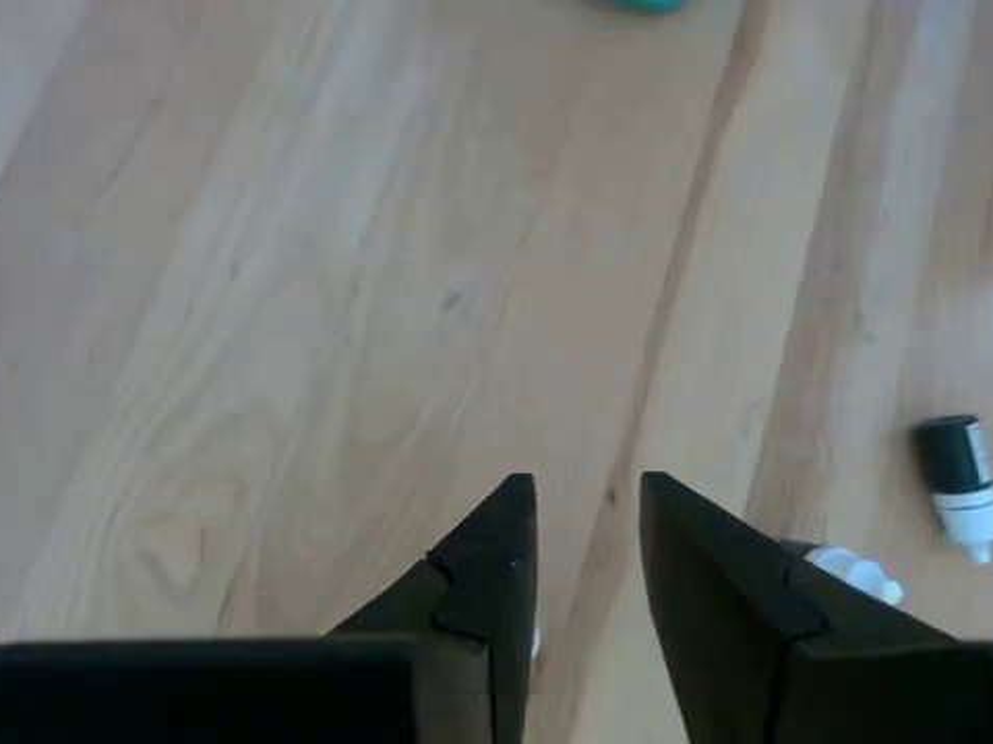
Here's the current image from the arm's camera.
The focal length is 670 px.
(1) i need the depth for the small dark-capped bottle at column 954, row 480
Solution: 22.2 cm
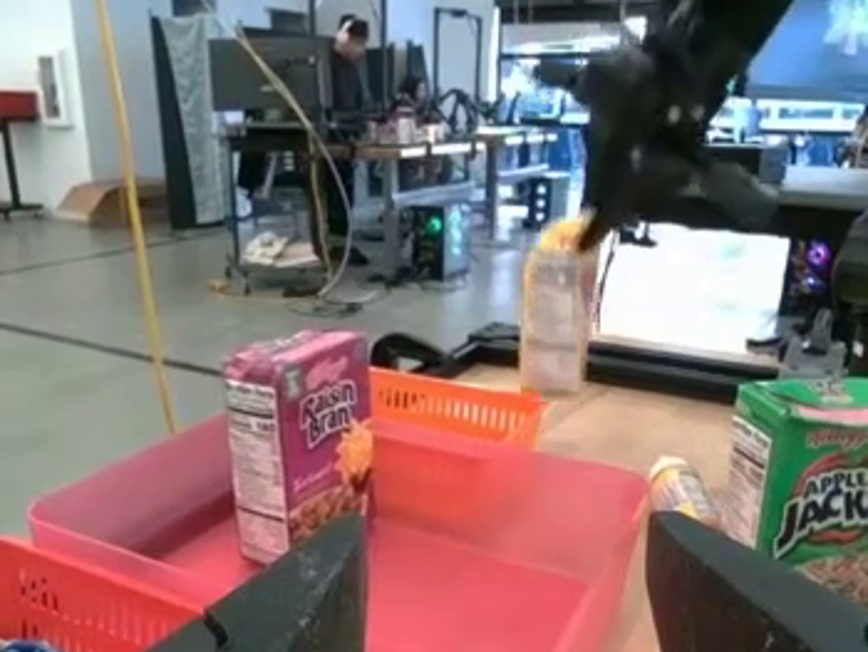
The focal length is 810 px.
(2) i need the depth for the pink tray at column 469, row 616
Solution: 40.5 cm
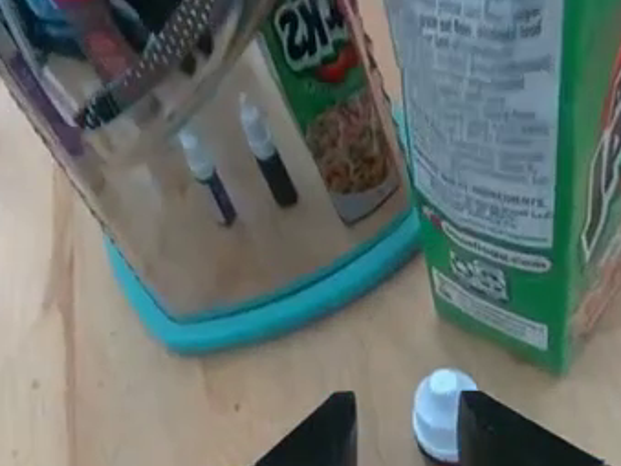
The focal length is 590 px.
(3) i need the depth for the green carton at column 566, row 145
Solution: 10.0 cm
